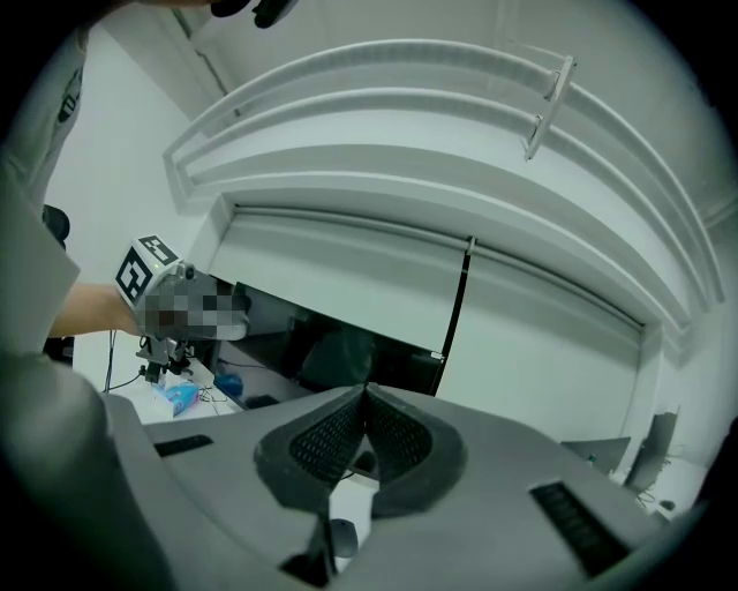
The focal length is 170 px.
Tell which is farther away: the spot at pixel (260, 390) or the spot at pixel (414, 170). spot at pixel (414, 170)
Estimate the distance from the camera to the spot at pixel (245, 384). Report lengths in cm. 41.1
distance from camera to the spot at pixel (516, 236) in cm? 61.4
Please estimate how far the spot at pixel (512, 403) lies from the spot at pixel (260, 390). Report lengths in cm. 102.0
